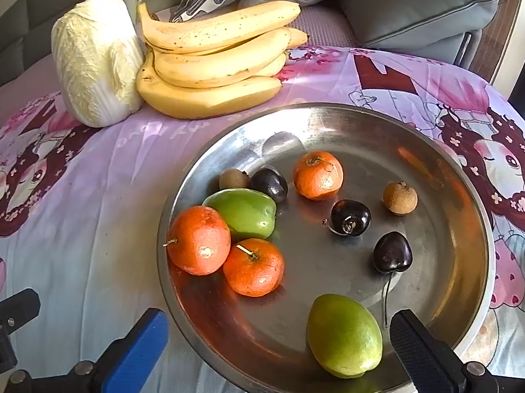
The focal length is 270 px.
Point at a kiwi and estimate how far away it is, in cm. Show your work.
Pixel: (233, 180)
Endpoints: (218, 179), (248, 177)
Apparent span = √((248 − 218)² + (179 − 177)²) = 30 px
Real span ≈ 2.3 cm
Distance = focal length × real span ÷ apparent span = 270 × 2.3 ÷ 30 = 20.7 cm
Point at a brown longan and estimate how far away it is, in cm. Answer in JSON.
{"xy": [399, 197], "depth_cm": 18.3}
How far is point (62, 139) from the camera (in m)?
0.284
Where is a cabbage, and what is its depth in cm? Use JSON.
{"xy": [94, 61], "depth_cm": 18.9}
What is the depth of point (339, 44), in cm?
40.3
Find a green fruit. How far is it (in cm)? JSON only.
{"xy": [243, 211], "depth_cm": 17.3}
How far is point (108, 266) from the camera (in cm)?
18.8
